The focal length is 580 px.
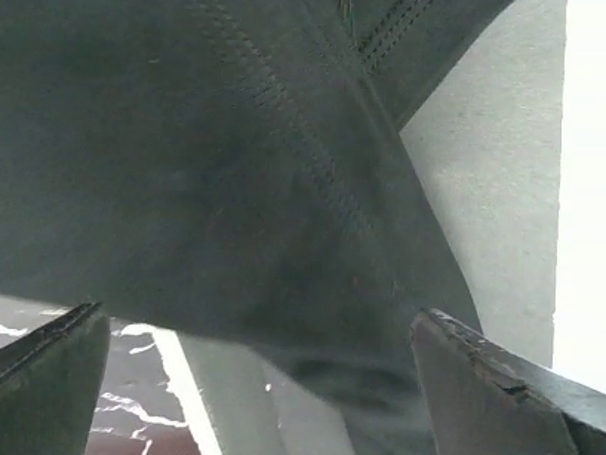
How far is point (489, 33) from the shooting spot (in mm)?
170

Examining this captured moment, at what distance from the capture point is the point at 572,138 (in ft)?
0.607

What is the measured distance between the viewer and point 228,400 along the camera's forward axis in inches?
10.28

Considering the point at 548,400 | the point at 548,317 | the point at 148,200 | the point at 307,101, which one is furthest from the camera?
the point at 548,317

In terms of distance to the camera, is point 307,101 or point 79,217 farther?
point 79,217

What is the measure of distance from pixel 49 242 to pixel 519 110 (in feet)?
0.534

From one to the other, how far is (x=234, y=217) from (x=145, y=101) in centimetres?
4.6

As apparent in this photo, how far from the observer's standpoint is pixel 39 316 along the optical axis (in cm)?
24.4

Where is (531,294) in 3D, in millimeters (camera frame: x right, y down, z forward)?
(83, 24, 215)

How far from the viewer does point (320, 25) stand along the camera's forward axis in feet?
0.518

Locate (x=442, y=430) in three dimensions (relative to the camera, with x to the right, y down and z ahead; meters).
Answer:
(0.031, 0.045, 0.129)

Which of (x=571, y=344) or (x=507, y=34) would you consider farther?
(x=571, y=344)

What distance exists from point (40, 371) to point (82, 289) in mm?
114

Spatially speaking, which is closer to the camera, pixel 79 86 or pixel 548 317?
pixel 79 86

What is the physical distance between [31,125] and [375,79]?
10.7 cm

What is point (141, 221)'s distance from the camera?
0.194m

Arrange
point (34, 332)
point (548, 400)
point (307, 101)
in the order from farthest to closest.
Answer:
point (307, 101) → point (34, 332) → point (548, 400)

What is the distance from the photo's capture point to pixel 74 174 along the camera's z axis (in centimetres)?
18.6

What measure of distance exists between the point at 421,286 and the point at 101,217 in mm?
111

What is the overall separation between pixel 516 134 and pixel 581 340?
91 mm

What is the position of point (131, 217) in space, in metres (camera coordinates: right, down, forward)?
(-0.058, -0.003, 0.193)

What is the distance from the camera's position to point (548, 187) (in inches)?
7.63

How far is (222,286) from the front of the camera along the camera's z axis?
0.203 m
